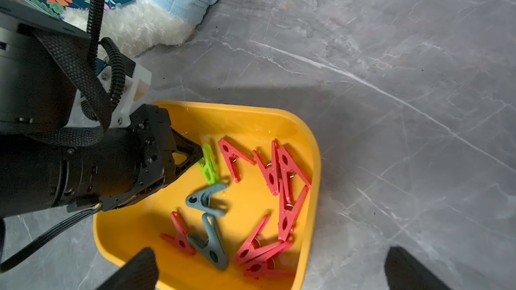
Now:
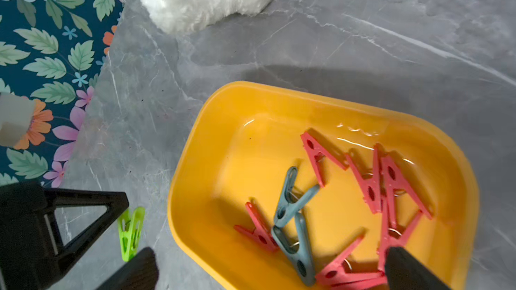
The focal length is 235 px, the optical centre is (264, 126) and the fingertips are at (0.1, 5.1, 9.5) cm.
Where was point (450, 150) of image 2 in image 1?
[306, 132]
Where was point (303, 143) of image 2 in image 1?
[220, 148]
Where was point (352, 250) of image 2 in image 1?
[261, 229]
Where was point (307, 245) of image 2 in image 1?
[217, 236]
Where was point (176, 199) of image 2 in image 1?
[104, 219]
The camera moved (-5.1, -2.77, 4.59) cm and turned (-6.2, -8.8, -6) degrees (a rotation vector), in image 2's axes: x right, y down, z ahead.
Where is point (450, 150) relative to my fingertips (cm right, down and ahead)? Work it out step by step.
Match in image 1: (306, 132)
Lens distortion: small
Corrected for the turn = (306, 132) rotated by (6.2, 8.8, 6) degrees = (345, 113)
Shift in x = 345 - 450 = -105 px
Pixels from centre = 345 - 264 = 81 px
Depth = (focal length * move right - pixels from centre * move ahead) / shift = (235 * (-5.1) - 81 * 4.59) / (-105) = (-1198.5 - 371.79) / (-105) = -1570.29 / (-105) = 15.0 cm
Right of the camera ~ 11.8 cm
Down from the camera ~ 1.4 cm
Offset = (right, down, depth) - fingertips = (11.8, 1.4, 15.0) - (0.1, 5.1, 9.5) = (11.7, -3.7, 5.5) cm
Is that point where the fingertips would close? no
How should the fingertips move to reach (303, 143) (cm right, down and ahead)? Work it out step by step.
Match in image 1: (220, 148)
Lens distortion: small
Corrected for the turn = (220, 148) rotated by (6.2, 8.8, 6) degrees = (256, 120)
Shift in x = 256 - 303 = -47 px
Pixels from centre = 256 - 264 = -8 px
Depth = (focal length * move right - pixels from centre * move ahead) / shift = (235 * (-5.1) - (-8) * 4.59) / (-47) = (-1198.5 - (-36.72)) / (-47) = -1161.78 / (-47) = 24.7 cm
Right of the camera = (x - centre x) * depth / focal length = (303 - 264) * 24.7 / 235 = 4.1 cm
Down from the camera = (y - centre y) * depth / focal length = (143 - 126) * 24.7 / 235 = 1.8 cm
Offset = (right, down, depth) - fingertips = (4.1, 1.8, 24.7) - (0.1, 5.1, 9.5) = (4.0, -3.3, 15.2) cm
Is that point where the fingertips would close? no
